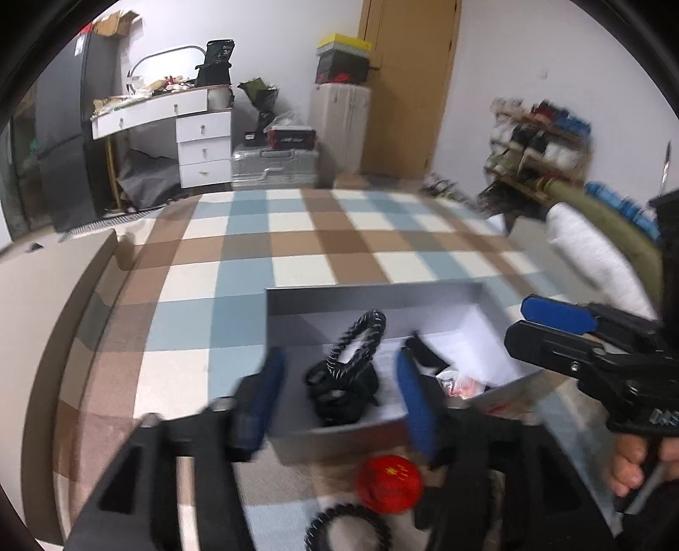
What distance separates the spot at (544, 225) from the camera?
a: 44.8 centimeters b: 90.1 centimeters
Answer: a
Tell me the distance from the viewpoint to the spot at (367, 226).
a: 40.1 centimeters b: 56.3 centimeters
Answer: a
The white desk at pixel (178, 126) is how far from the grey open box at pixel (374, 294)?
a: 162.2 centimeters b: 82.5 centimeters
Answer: a
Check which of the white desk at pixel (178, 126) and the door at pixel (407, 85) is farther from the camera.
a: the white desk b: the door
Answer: b
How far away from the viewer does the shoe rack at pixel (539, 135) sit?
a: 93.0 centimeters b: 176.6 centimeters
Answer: a
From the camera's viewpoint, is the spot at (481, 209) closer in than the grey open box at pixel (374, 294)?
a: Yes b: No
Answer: b
